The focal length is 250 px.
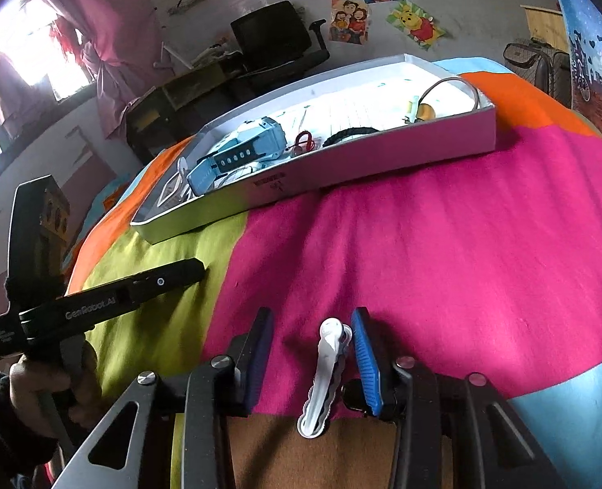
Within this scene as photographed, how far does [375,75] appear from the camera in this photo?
29.2 cm

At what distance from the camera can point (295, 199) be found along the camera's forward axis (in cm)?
17.8

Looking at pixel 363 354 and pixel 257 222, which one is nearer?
pixel 363 354

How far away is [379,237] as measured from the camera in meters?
0.137

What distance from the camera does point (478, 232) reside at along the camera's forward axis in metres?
0.110

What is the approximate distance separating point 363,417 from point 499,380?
0.059 m

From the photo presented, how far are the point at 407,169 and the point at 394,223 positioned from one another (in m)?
0.049

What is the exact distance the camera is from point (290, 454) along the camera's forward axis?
3.13 inches

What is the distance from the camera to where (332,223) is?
0.157m

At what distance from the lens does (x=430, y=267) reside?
11.3cm

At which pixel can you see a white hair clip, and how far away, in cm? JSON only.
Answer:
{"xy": [324, 380], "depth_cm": 9.3}

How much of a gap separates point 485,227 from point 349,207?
0.282 ft

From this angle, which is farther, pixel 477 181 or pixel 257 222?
pixel 257 222

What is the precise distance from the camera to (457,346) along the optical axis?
0.085m

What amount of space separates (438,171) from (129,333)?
26.1cm

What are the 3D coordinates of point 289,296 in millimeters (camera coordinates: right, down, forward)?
(-6, 28, 133)

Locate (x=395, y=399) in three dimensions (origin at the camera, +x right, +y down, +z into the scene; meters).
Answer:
(0.028, 0.046, 0.061)

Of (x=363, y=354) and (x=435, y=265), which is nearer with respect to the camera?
(x=363, y=354)
